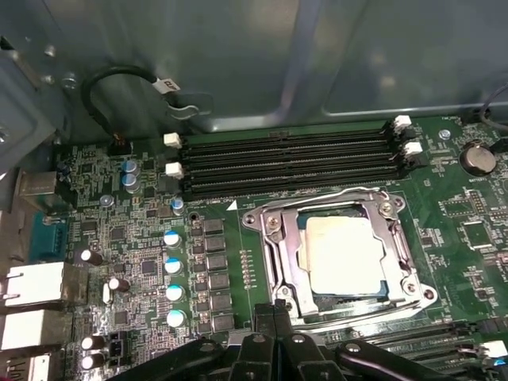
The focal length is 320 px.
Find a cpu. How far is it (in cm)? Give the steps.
Pixel: (344, 253)
Edges: (298, 255), (383, 255)
Size in the image = 383 − 298 = 85 px
True size ≈ 4.8 cm
Distance from the camera = focal length × true size ÷ size in the image = 320 × 4.8 ÷ 85 = 18.1 cm
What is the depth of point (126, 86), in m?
0.162
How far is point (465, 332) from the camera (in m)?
0.160
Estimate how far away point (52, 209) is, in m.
0.174
